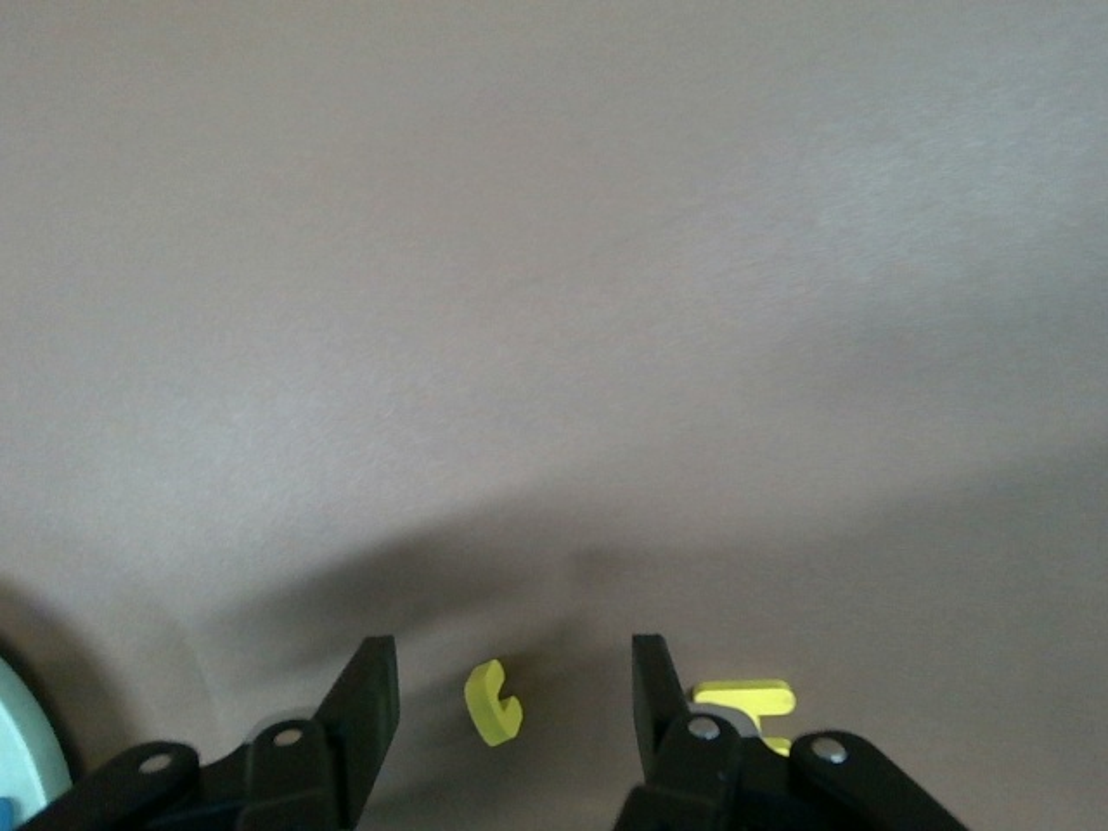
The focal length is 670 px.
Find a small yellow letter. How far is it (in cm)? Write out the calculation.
Location: (490, 702)
Edges: (474, 668), (510, 739)
Apparent span = √((510 - 474)² + (739 - 668)²) = 80 px
True span ≈ 2.6 cm
Distance = focal length · true span / apparent span = 670 · 2.6 / 80 = 21.8 cm
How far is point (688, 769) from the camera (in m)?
0.102
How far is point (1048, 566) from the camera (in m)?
0.212
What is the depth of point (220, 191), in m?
0.246
